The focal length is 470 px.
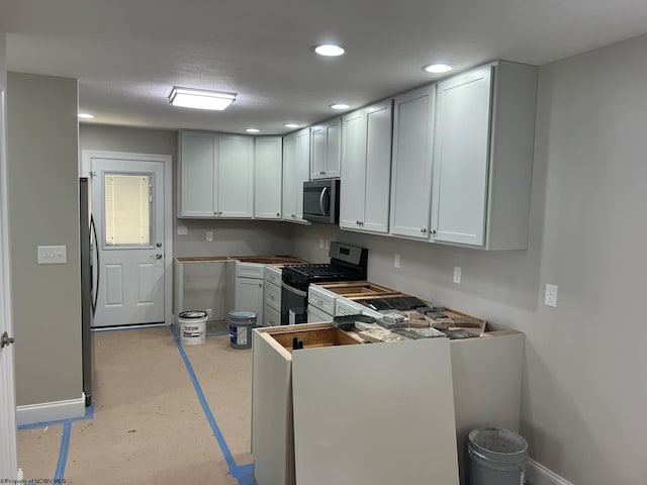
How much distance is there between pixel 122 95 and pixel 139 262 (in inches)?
98.4

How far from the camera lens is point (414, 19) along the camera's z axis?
2.02 meters

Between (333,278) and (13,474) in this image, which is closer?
(13,474)

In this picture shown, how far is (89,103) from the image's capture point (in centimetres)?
400

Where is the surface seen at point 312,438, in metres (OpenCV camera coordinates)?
(-0.05, 0.88, 2.09)

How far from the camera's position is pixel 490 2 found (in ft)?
5.95

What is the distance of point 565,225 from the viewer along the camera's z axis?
2512mm

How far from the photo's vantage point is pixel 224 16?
6.64 feet

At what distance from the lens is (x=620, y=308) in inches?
88.8

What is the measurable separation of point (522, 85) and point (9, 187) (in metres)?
3.24

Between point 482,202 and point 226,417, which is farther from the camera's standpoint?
point 226,417

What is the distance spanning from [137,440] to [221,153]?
3.42 meters

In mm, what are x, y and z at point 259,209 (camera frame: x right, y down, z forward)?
(-789, -404, 5727)

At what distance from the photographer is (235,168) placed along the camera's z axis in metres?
5.61

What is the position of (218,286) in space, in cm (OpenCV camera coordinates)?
(-132, 56, 588)

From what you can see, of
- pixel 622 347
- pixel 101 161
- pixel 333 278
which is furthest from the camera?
pixel 101 161

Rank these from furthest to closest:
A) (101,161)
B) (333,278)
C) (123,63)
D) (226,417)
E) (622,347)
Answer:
(101,161) > (333,278) > (226,417) > (123,63) > (622,347)

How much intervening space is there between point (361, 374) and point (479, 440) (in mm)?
873

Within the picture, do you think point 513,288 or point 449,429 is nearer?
point 449,429

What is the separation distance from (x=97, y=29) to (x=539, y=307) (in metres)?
2.74

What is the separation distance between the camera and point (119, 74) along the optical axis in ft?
9.93

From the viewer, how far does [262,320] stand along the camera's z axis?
5.51m

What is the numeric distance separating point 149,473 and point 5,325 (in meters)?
1.18
